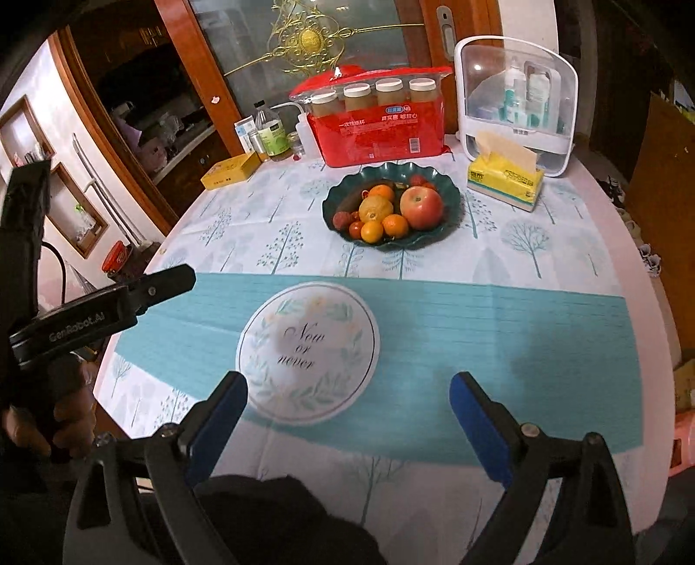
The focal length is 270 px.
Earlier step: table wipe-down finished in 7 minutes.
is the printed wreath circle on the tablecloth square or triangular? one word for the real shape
Round
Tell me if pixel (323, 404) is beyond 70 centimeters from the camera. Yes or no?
no
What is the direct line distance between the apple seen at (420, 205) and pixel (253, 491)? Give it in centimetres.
43.8 centimeters
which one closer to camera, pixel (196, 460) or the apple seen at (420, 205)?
pixel (196, 460)
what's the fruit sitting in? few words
a dark green scalloped bowl
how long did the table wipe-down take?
The wipe-down took 7 minutes.
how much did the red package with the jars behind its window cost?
Can't tell what it cost from the photo.
